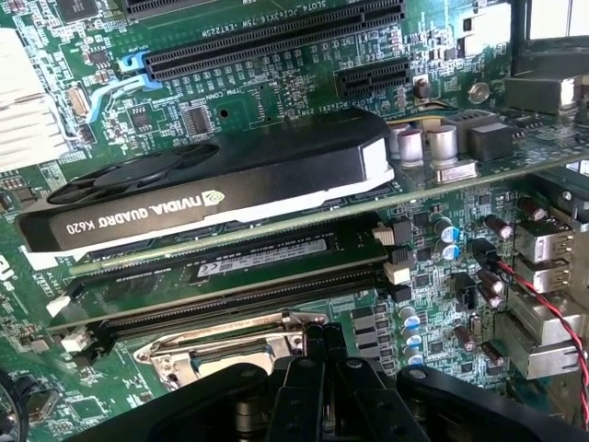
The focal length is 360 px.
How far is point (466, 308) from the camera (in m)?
0.174
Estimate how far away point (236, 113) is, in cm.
14.1
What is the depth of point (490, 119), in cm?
9.3
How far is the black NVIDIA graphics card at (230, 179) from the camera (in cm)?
8.4
